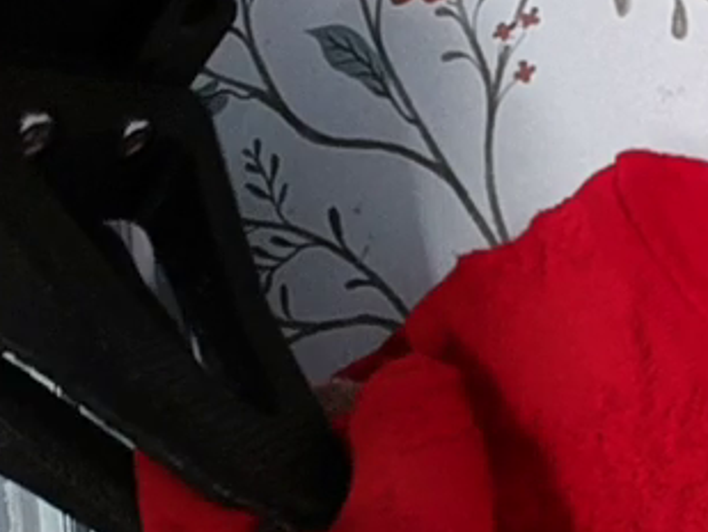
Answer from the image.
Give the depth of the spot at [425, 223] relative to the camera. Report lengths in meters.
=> Roughly 0.131 meters from the viewpoint.
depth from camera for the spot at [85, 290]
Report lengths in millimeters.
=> Approximately 86 millimeters.
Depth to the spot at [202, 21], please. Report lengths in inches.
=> Depth: 4.9 inches.
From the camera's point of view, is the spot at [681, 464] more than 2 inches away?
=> Yep
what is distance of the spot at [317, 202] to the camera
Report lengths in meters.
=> Looks like 0.146 meters.
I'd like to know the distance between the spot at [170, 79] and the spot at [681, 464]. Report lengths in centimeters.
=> They're about 10.0 centimeters apart.
